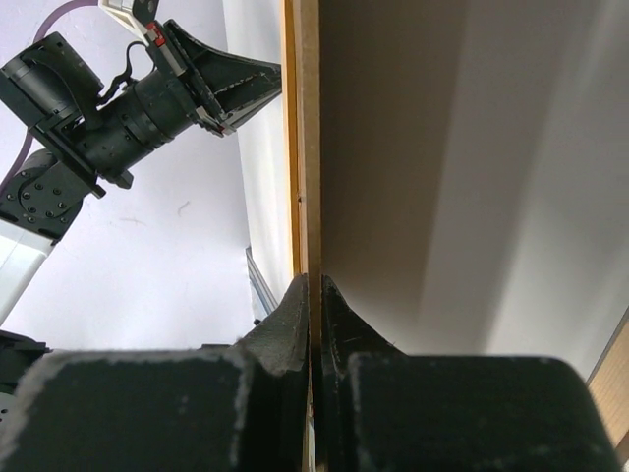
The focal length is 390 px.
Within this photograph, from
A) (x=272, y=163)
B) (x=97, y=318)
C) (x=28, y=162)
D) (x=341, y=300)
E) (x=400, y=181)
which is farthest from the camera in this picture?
(x=97, y=318)

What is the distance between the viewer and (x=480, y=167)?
186 mm

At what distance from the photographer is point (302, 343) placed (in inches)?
3.28

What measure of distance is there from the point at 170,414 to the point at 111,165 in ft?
1.276

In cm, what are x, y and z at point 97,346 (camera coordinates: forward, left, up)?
(81.3, 46.8, -23.2)

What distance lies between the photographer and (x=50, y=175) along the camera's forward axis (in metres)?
0.342

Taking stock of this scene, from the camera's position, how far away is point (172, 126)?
0.365 m

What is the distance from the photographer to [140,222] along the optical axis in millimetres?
730

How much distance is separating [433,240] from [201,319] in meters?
0.759

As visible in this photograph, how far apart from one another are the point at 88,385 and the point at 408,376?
2.7 centimetres

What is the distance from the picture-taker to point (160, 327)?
852 mm

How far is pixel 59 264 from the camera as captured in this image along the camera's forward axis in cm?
70.8

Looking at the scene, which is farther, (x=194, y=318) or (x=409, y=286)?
(x=194, y=318)

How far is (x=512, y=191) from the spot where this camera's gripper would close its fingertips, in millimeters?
100

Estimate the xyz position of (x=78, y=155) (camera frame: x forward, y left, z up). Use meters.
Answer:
(0.347, 0.218, 0.075)

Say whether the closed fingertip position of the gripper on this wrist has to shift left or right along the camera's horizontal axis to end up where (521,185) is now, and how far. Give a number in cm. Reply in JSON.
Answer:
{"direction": "right", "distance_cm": 9.1}

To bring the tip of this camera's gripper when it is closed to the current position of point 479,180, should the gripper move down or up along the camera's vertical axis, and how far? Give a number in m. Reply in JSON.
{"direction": "up", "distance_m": 0.045}

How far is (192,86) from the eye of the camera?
1.179ft

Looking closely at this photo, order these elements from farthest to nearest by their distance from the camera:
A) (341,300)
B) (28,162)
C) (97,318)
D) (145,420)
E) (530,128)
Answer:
(97,318), (28,162), (530,128), (341,300), (145,420)

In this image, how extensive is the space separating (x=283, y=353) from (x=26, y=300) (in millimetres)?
841

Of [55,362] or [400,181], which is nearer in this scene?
[55,362]

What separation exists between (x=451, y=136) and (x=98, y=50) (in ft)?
2.008

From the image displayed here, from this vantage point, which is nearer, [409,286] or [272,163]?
[409,286]

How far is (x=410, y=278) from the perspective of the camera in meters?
0.254

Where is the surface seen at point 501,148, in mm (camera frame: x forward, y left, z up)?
(173, -83, 40)

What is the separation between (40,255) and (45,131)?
0.121 metres

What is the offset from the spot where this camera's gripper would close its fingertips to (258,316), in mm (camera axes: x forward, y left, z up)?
(732, 133, -162)
